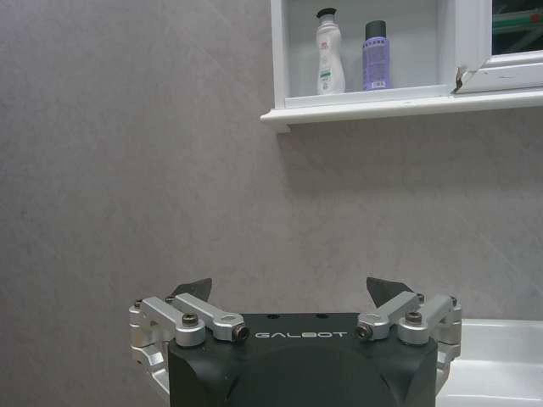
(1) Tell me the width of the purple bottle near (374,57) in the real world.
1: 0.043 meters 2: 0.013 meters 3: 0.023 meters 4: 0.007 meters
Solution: 1
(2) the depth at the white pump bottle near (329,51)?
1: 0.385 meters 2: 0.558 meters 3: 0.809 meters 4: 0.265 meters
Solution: 2
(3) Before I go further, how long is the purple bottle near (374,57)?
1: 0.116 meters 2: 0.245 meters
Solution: 1
